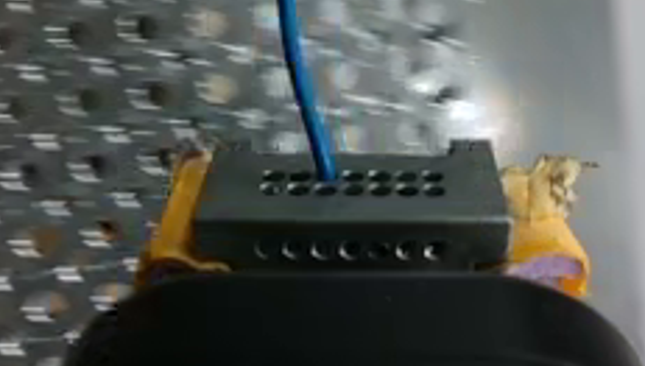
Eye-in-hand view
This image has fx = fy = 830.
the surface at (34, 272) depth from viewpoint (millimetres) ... 255
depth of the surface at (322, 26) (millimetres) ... 256
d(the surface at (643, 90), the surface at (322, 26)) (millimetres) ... 113
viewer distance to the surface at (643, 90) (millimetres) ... 279
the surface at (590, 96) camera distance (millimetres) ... 272
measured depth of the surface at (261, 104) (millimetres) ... 257
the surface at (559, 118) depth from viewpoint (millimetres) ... 271
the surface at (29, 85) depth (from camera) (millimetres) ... 247
